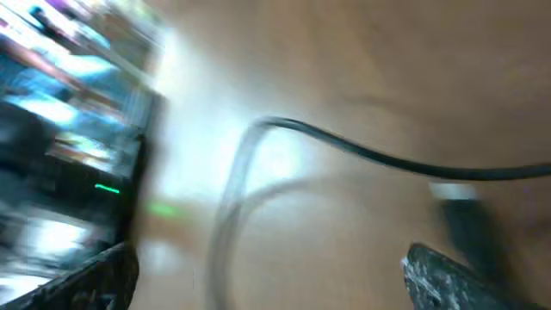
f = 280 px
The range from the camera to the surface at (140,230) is 34.9 cm.
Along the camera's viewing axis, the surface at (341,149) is 22.0 cm out.
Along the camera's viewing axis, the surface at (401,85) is 21.3 cm out.
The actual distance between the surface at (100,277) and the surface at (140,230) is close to 30.6 cm.
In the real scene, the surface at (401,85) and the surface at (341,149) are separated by 6.7 cm, point to point.
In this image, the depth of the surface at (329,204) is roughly 20.3 cm.
